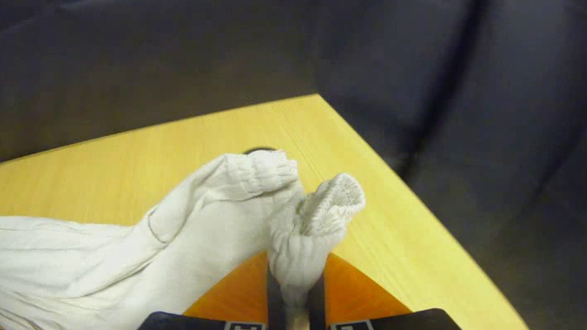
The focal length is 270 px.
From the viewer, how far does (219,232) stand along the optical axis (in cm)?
18.5

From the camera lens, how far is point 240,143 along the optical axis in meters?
0.398

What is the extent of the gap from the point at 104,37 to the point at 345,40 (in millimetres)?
363

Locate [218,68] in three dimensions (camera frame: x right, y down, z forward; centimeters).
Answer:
(-11.2, -16.1, 35.4)

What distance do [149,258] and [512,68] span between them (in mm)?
533

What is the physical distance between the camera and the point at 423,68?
0.423m

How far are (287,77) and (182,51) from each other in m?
0.179

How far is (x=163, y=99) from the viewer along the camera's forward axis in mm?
364

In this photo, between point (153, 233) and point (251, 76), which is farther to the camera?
point (251, 76)

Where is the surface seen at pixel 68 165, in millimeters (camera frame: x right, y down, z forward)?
(-387, 15, 331)

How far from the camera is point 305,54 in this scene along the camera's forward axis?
38.2 centimetres

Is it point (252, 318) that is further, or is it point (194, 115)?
point (194, 115)

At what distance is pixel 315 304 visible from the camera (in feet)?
0.295

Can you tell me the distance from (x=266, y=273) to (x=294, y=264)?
1.5 cm

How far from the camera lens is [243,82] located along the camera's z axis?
393 mm

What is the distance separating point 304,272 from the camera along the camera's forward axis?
0.387 feet

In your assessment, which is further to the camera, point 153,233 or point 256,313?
point 153,233

